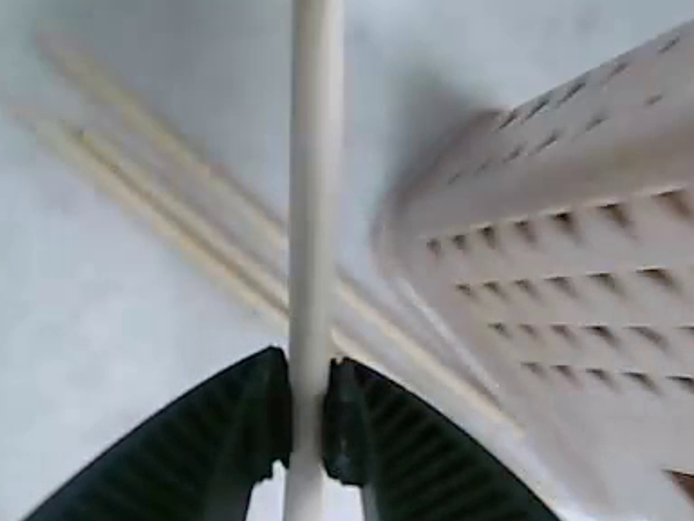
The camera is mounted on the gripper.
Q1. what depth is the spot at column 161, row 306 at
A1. 23.2 cm

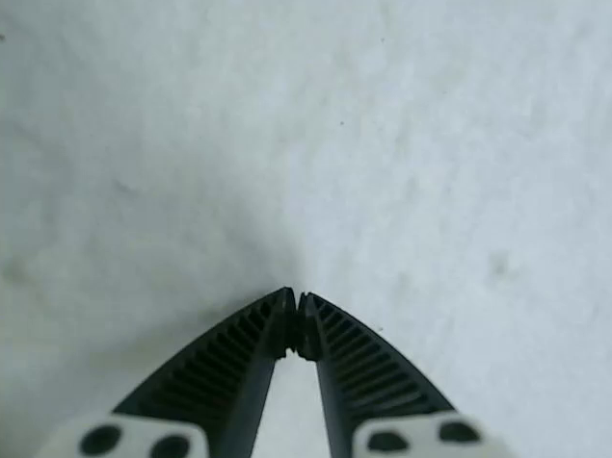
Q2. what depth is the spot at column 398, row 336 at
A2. 14.0 cm

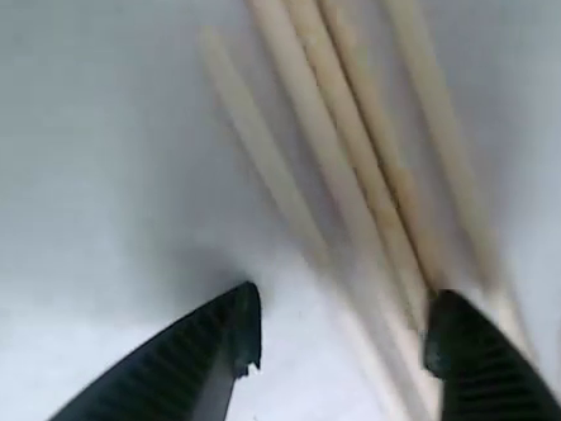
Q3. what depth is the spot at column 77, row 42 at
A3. 10.3 cm

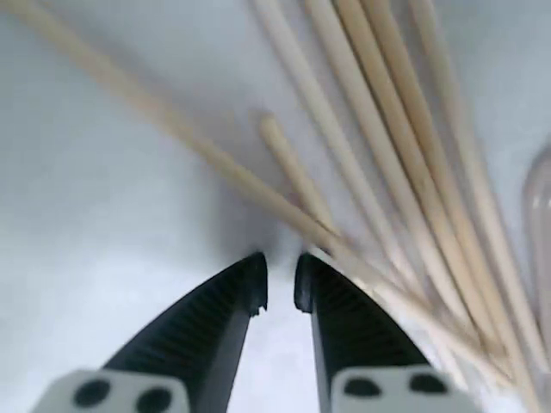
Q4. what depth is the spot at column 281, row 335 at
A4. 14.4 cm

